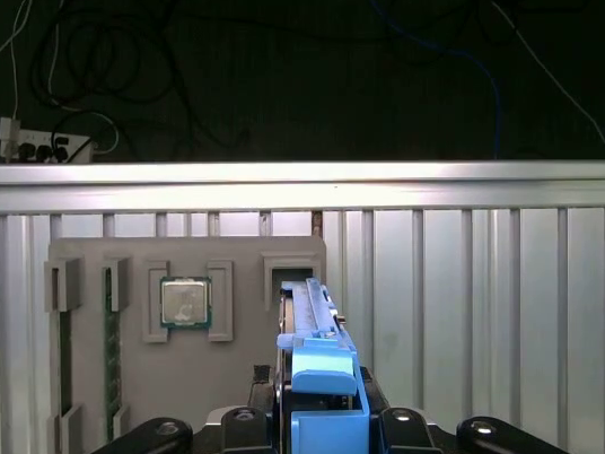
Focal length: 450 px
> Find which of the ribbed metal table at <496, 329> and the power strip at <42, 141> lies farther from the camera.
The power strip sits farther back.
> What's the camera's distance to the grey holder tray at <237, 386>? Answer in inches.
Depth: 13.1 inches.
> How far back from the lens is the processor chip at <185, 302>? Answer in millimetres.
320 millimetres from the camera.
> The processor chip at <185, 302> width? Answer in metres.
Looks like 0.035 metres.
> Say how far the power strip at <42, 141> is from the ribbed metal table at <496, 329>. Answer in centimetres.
Straight line: 115.9 centimetres.
